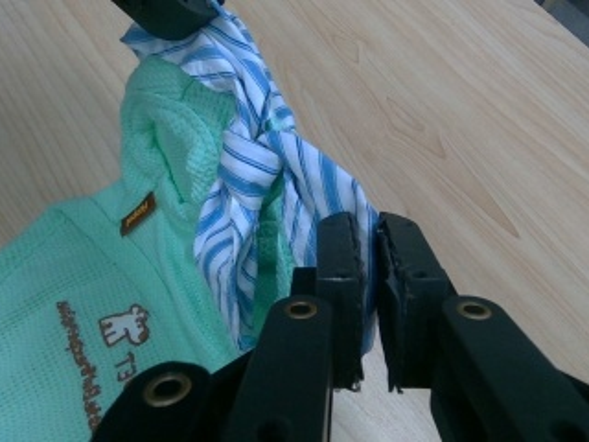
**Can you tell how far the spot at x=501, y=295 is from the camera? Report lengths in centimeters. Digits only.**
23.0

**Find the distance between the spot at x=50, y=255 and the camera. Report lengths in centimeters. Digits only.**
23.1

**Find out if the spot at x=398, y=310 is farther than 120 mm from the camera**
No.

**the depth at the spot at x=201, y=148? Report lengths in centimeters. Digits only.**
14.2

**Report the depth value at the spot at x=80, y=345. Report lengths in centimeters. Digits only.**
21.1

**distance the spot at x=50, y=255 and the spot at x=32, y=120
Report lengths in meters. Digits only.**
0.095

